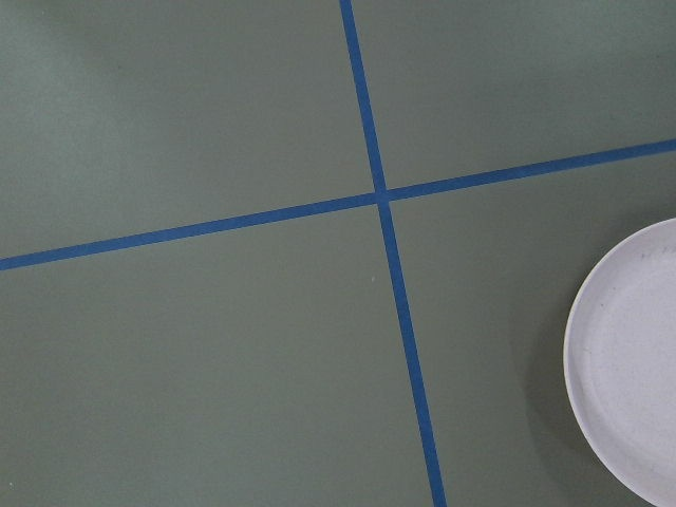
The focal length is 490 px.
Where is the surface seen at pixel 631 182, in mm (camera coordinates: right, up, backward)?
(245, 62, -411)

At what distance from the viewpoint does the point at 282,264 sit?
41.2 centimetres

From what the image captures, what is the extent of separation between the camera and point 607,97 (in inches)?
16.52

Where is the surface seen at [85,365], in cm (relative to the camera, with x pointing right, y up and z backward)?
(-21.0, -9.1, -40.7)

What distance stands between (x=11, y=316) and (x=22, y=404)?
7.4 centimetres

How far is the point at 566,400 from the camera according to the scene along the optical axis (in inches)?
15.48

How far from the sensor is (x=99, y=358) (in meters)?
0.407

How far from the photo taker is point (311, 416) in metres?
0.397

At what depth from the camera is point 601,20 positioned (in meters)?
0.427

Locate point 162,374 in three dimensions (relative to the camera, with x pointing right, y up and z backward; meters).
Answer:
(-0.145, -0.097, -0.404)

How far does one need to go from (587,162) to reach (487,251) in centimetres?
11.5

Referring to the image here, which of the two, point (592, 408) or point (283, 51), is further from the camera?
point (283, 51)

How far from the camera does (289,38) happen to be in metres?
0.434

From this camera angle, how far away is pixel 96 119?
43.1 centimetres

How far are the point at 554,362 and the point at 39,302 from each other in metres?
0.430

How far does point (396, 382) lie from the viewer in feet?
1.305

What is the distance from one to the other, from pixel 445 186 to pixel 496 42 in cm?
13.7

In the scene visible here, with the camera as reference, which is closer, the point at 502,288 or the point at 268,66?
the point at 502,288

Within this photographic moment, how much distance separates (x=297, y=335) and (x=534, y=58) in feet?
1.027

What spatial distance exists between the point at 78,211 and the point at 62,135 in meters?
0.071

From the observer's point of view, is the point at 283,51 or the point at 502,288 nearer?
the point at 502,288
